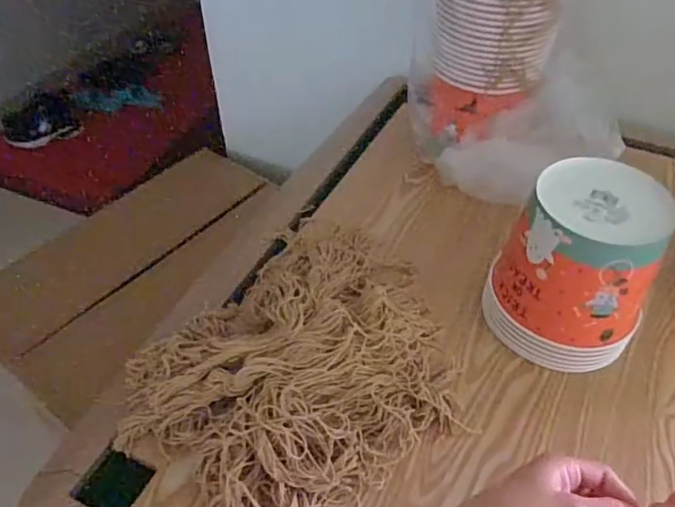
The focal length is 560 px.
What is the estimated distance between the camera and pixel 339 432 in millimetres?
503

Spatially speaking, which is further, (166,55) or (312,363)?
(166,55)

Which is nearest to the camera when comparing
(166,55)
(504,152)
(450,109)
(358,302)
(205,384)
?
(205,384)

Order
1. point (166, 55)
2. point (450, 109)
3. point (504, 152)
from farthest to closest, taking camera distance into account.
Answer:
point (166, 55), point (450, 109), point (504, 152)

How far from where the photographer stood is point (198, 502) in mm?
480

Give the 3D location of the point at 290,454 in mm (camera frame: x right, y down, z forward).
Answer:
(-41, 176, 481)

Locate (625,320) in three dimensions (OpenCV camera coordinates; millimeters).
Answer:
(285, 66, 540)

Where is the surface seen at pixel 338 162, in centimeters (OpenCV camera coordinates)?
(0.2, -13.6, 84.6)

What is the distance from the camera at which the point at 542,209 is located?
514mm

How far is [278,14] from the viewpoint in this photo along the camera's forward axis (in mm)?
1282

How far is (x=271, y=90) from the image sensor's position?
137.0 cm

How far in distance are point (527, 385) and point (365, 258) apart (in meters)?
0.235

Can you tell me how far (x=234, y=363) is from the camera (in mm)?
532

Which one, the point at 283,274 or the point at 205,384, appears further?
the point at 283,274

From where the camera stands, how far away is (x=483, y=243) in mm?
715

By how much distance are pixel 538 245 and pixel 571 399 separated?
0.169m

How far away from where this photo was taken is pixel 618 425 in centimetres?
54.3

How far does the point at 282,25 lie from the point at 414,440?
1057mm

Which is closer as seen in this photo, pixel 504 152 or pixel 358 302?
pixel 358 302

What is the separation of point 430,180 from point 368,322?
31.2 cm

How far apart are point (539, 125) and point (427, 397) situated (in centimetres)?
42.1

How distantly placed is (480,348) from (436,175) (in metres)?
0.295

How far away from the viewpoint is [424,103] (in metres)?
0.819
